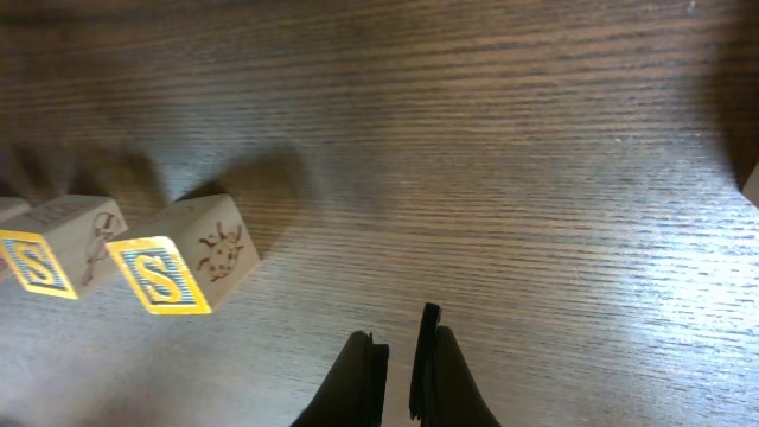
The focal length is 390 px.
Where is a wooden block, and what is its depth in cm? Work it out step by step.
Position in the image: (185, 255)
Edge pixels: (135, 291), (244, 226)
Size in the image = sqrt((244 - 135)**2 + (291 - 226)**2) = 127 px
Physical size ~ 4.3 cm
Depth = focal length * physical size / size in the image = 390 * 4.3 / 127 = 13.2 cm
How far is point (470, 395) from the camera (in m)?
0.06
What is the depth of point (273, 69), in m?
0.11
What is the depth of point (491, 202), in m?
0.11
